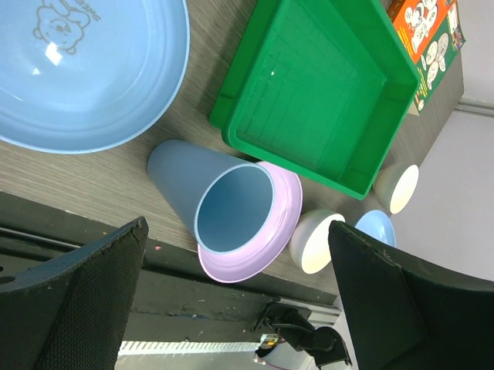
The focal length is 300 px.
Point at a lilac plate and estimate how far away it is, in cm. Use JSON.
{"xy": [235, 266], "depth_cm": 47.9}
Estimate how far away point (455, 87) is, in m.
0.83
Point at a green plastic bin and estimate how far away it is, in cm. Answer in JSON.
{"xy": [321, 84], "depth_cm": 46.2}
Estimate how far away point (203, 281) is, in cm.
46.9
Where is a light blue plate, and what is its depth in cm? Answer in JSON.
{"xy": [93, 68], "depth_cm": 26.5}
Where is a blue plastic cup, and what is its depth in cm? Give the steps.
Location: (220, 194)
Opposite edges: (152, 180), (266, 218)
Size in pixels = √((266 - 152)² + (218 - 180)²) = 120 px
Physical size ≈ 12.5 cm
Depth = focal length × physical size / size in pixels = 300 × 12.5 / 120 = 31.2 cm
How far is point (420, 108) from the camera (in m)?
0.67
